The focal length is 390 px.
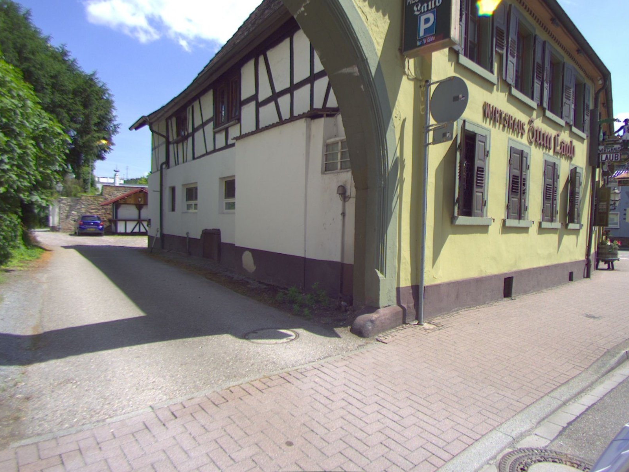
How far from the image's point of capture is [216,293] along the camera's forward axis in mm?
7049

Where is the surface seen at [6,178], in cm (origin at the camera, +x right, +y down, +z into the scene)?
(-607, -109, 785)

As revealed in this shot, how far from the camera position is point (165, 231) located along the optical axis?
613 inches

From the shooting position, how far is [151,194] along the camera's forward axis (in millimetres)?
17701

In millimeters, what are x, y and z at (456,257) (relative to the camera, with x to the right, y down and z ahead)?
(2292, 324, 6236)

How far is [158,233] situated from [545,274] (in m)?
14.2

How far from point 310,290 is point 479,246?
10.0ft

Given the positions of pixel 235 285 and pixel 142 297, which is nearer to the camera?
pixel 142 297

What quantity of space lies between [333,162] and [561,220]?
653 cm

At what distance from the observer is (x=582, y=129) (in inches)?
403

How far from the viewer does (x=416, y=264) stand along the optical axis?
5.67 meters

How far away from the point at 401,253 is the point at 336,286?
154 cm

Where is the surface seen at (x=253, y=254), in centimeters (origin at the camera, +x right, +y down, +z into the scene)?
(-133, 39, 866)

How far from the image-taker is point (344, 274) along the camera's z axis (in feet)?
20.8

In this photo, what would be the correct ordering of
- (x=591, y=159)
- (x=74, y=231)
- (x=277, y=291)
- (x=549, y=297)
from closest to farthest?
(x=277, y=291) → (x=549, y=297) → (x=591, y=159) → (x=74, y=231)

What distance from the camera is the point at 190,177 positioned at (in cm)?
1312

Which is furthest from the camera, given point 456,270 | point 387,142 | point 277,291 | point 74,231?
point 74,231

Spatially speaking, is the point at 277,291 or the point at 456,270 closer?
the point at 456,270

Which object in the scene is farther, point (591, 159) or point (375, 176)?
point (591, 159)

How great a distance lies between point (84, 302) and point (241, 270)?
355 cm

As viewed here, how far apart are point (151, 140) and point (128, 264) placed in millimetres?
9211

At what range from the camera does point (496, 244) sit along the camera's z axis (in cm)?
723

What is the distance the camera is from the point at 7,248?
406 inches
